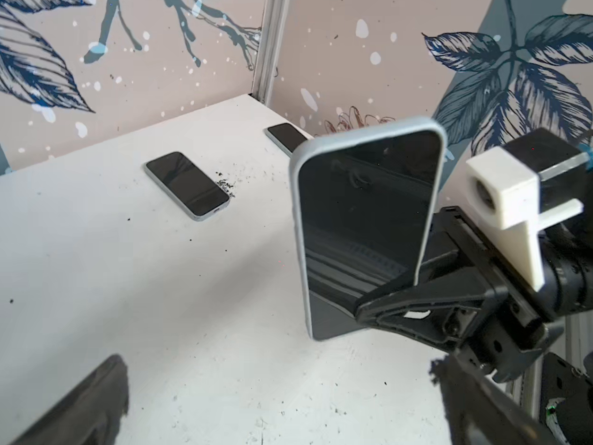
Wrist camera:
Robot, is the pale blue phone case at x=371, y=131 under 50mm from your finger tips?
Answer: No.
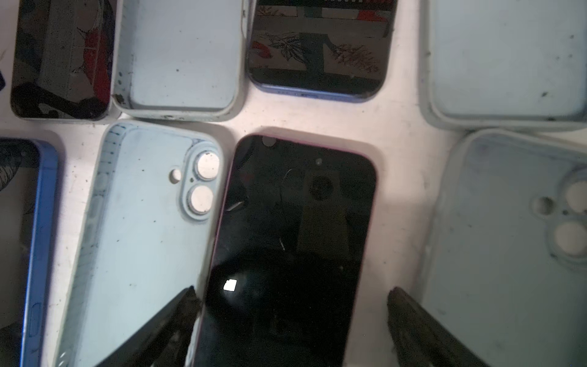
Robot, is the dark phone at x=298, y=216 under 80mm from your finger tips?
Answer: Yes.
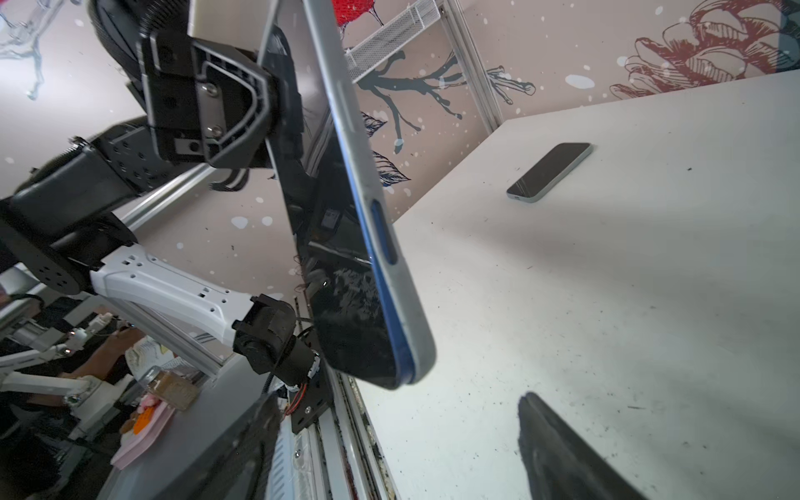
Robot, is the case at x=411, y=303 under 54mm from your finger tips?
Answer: Yes.
